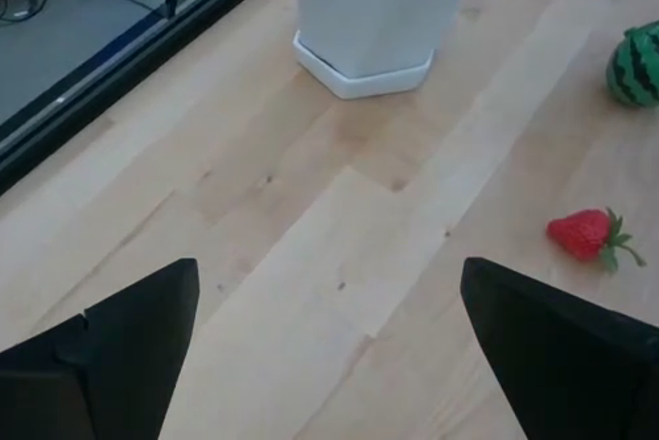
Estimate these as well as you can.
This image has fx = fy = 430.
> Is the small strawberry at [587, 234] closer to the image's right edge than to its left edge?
yes
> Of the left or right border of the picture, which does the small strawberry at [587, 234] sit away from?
left
